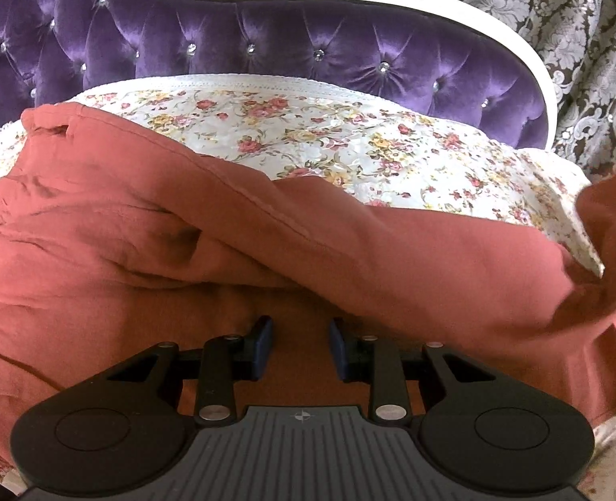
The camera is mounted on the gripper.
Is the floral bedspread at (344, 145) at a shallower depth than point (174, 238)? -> No.
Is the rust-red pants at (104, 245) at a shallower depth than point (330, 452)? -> No.
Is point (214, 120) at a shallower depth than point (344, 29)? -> Yes.
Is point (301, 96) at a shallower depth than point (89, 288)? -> No.
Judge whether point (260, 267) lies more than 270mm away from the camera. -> No.
